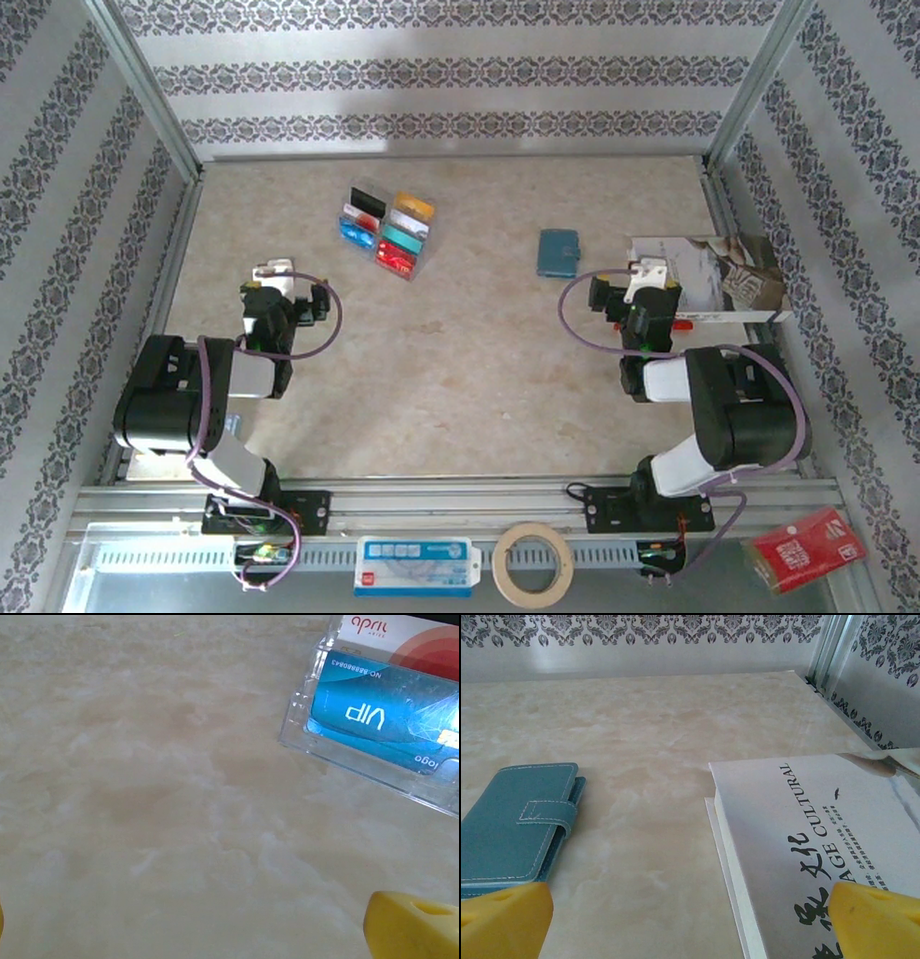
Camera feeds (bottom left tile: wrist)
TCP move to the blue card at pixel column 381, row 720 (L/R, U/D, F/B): 0.113 metres to the right; 0.009 metres up; 0.131 metres forward
